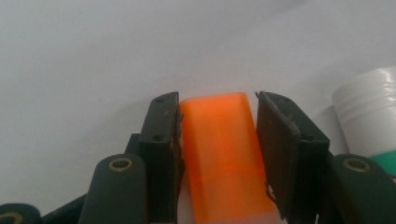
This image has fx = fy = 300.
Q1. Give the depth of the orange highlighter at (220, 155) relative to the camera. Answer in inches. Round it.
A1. roughly 3 inches

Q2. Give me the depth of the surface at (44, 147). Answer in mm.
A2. roughly 108 millimeters

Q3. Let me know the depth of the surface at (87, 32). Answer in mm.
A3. roughly 128 millimeters

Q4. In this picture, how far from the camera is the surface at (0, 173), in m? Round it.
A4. roughly 0.10 meters

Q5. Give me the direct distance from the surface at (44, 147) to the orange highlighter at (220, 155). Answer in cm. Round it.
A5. roughly 7 centimeters

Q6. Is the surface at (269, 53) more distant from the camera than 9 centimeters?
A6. yep

